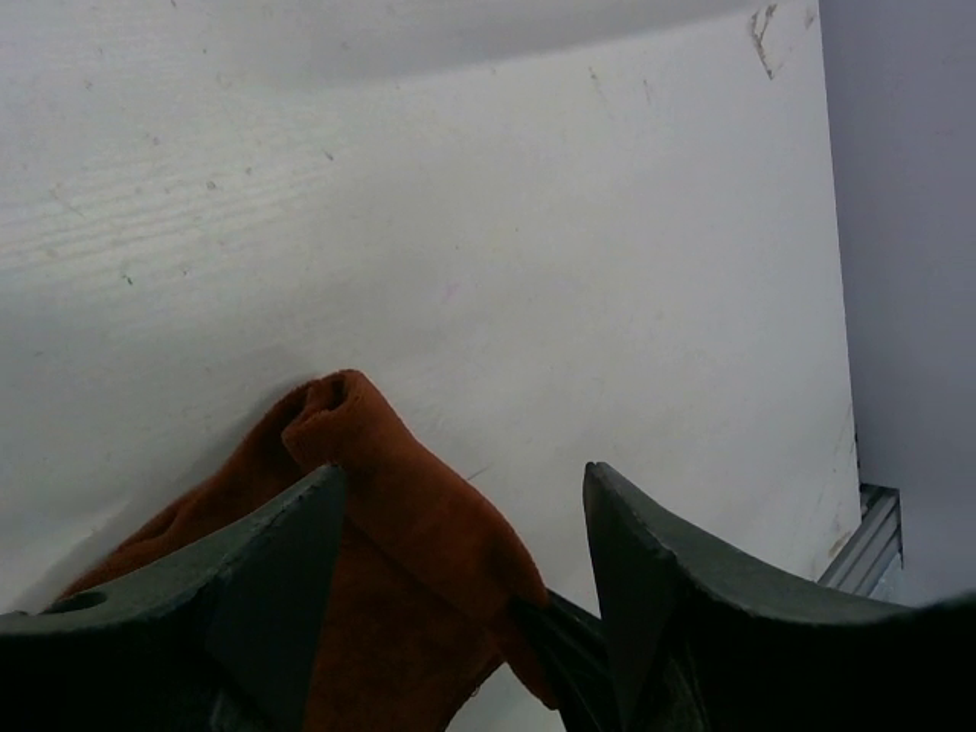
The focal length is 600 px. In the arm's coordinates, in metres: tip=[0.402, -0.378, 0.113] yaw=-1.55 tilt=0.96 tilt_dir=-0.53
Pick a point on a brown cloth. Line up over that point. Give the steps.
Brown cloth: pixel (432, 565)
Spot straight below the gripper: (362, 434)
Gap right in the image ~ 0.030 m
Gap up in the image ~ -0.054 m
Image right, in the arm's axes = (cos(yaw), sin(yaw)) = (cos(-1.55), sin(-1.55)) = (0.021, -1.000)
Image up, in the arm's axes = (-sin(yaw), cos(yaw)) = (1.000, 0.021)
Move = gap right * image right + gap up * image up = 0.030 * (0.021, -1.000) + (-0.054) * (1.000, 0.021) = (-0.053, -0.031) m
Target = tip + move = (0.402, -0.378) + (-0.053, -0.031) = (0.349, -0.409) m
Length of the move = sqrt((-0.053)**2 + (-0.031)**2) = 0.061 m
Lined up before the move (within 0.02 m)? 0.061 >= 0.02, so no
